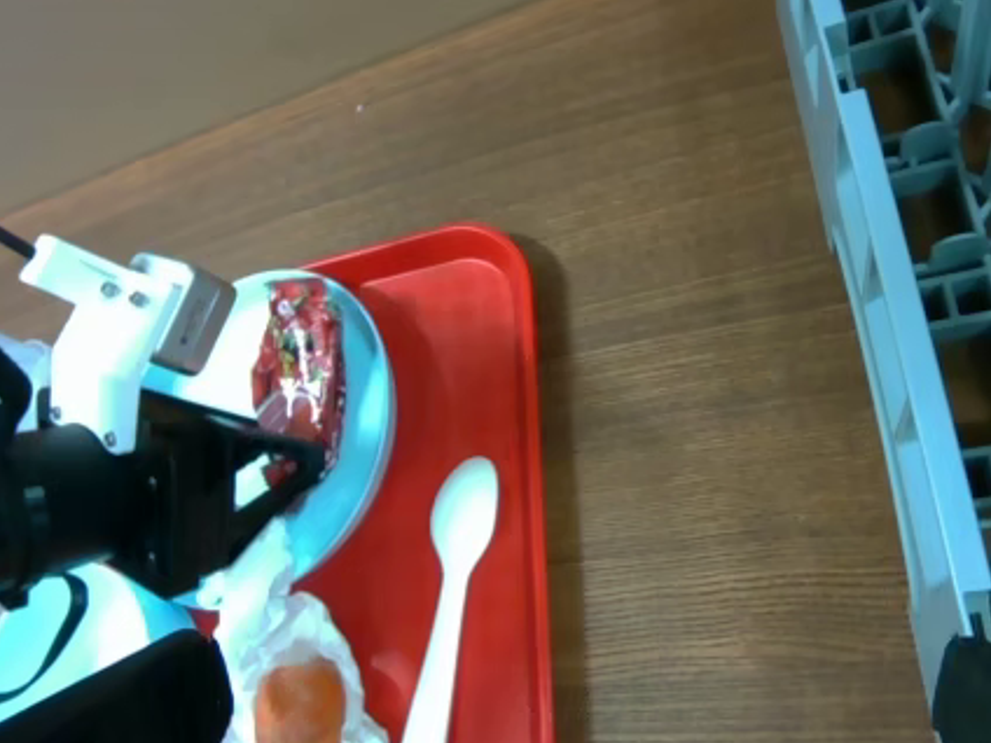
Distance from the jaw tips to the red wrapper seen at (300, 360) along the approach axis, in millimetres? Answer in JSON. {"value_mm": 283}
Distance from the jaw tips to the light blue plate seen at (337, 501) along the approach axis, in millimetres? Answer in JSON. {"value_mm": 239}
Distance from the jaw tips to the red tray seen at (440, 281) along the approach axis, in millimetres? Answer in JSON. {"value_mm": 320}
